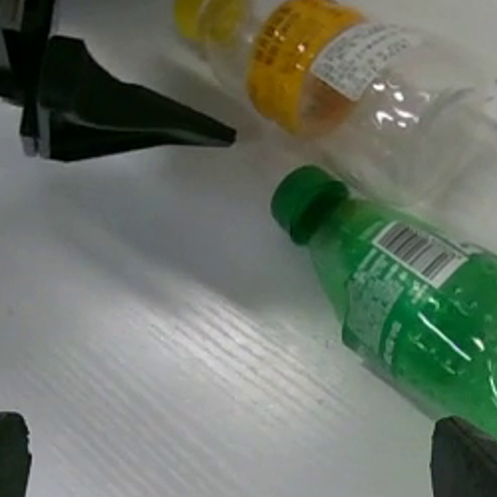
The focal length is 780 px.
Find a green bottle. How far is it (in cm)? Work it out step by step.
Pixel: (434, 311)
Edge pixels: (395, 382), (482, 251)
Size in the image = sqrt((482 - 395)**2 + (382 - 251)**2) = 157 px
Actual size ~ 5.6 cm
Depth = focal length * actual size / size in the image = 780 * 5.6 / 157 = 27.8 cm
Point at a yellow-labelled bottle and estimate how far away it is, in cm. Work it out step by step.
Pixel: (382, 100)
Edge pixels: (286, 130), (366, 17)
Size in the image = sqrt((366 - 286)**2 + (130 - 17)**2) = 138 px
Actual size ~ 5.4 cm
Depth = focal length * actual size / size in the image = 780 * 5.4 / 138 = 30.5 cm
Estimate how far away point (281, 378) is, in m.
0.34
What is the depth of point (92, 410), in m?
0.35
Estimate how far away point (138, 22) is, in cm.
39.7
